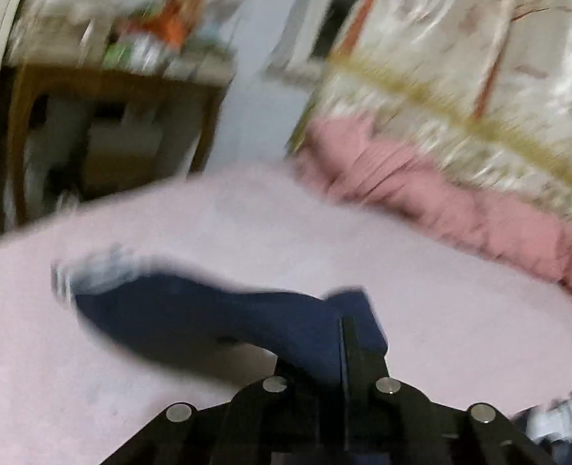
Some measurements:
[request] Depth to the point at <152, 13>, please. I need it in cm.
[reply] 89.6 centimeters.
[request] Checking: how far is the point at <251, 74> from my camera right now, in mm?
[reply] Its depth is about 1218 millimeters.
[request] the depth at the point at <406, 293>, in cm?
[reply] It's 43.4 centimeters away.
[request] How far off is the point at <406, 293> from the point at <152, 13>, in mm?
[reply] Estimated: 1265 millimeters.
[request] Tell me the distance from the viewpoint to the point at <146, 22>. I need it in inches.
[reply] Maybe 34.2 inches.
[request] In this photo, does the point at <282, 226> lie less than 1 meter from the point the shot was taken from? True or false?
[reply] True
